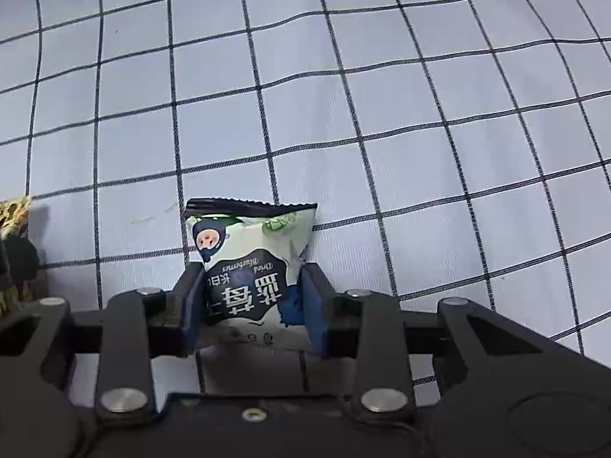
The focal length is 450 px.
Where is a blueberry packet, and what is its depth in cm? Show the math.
Pixel: (250, 245)
Edges: (244, 341), (250, 201)
Size in the image = √((250 − 244)² + (341 − 201)²) = 140 px
Real size ≈ 4.6 cm
Distance = focal length × real size ÷ size in the image = 450 × 4.6 ÷ 140 = 14.8 cm
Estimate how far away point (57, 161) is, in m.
0.207
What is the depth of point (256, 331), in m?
0.128
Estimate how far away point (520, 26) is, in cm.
20.2
